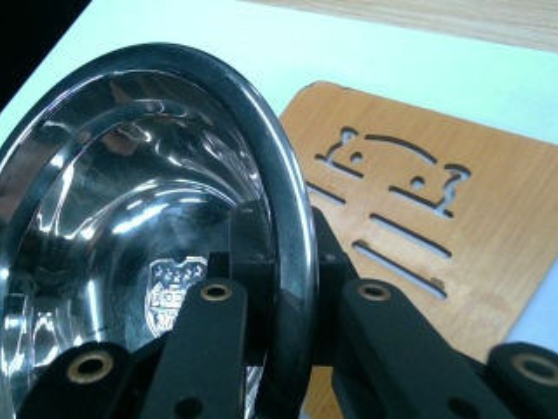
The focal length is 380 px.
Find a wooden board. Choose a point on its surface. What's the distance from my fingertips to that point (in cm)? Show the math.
Where the fingertips would meet: at (271, 231), depth ≈ 11.2 cm
Wooden board: at (454, 199), depth ≈ 15.5 cm
Ahead = object depth - fingertip depth = 15.5 - 11.2 = 4.3 cm
Right of the fingertips ≈ 7.9 cm
Down from the fingertips ≈ -1.0 cm
Total distance = √(ahead² + right² + down²) = √(4.3² + 7.9² + (-1.0)²) = 9.0 cm
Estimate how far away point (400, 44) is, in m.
0.205
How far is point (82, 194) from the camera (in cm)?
16.6
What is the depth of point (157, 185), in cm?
16.3
